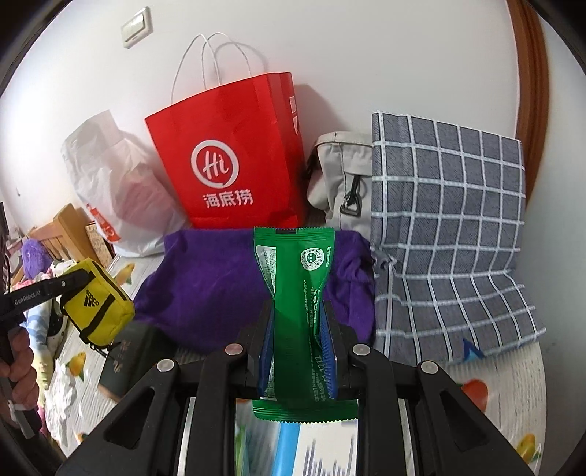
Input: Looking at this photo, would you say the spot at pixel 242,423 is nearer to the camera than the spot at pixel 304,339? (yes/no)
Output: no
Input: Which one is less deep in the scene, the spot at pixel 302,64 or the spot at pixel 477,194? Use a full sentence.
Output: Weighing the spot at pixel 302,64 against the spot at pixel 477,194 for camera distance, the nearer is the spot at pixel 477,194.
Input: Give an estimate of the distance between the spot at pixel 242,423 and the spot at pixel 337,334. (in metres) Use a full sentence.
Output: In the real scene, the spot at pixel 242,423 and the spot at pixel 337,334 are separated by 0.209 m, point to point.
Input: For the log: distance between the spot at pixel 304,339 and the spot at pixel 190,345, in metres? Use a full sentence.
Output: Measured point to point, the spot at pixel 304,339 and the spot at pixel 190,345 are 0.222 m apart.
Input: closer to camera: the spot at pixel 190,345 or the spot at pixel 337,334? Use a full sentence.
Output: Of the spot at pixel 190,345 and the spot at pixel 337,334, the lower depth value goes to the spot at pixel 337,334.
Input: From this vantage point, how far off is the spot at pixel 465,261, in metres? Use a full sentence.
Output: The spot at pixel 465,261 appears at a camera distance of 0.259 m.
